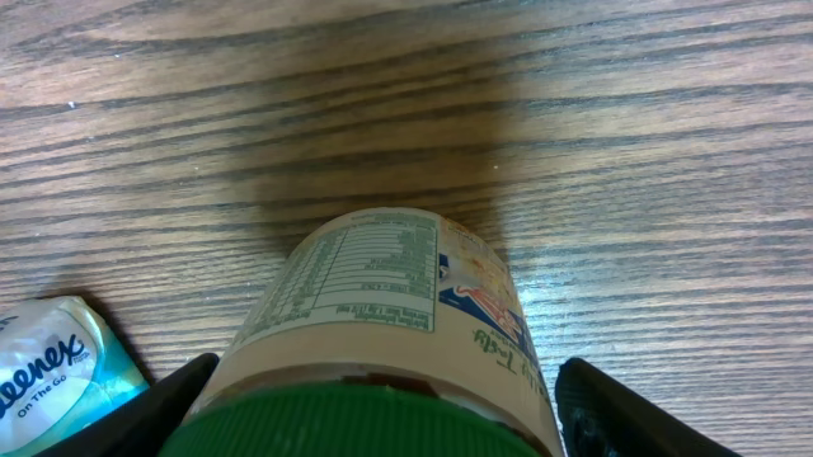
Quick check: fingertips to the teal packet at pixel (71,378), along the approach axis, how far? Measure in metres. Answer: 0.015
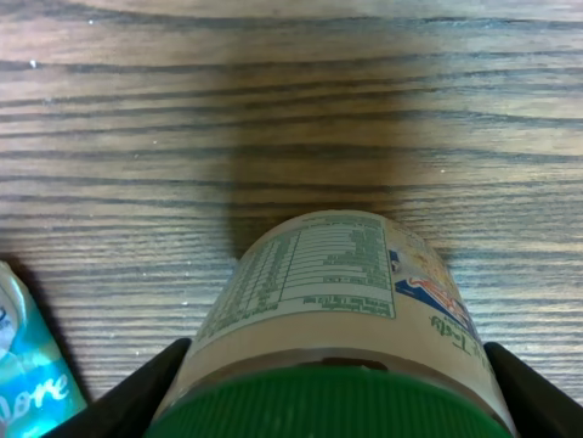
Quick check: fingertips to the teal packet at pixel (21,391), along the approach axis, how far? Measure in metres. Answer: 0.011
